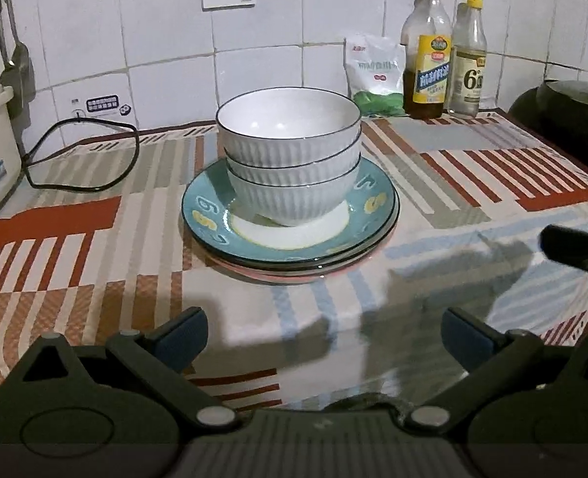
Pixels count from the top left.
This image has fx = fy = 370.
Ranking the bowls at (290, 163) and the striped cloth at (454, 177) by depth, the farther comes out as the striped cloth.
Ranking the spot at pixel (10, 211) and the pot at (586, 109) by depth, the farther comes out as the pot at (586, 109).
Ranking the spot at pixel (188, 204) and the spot at pixel (302, 158) by depth, the farther comes out as the spot at pixel (188, 204).
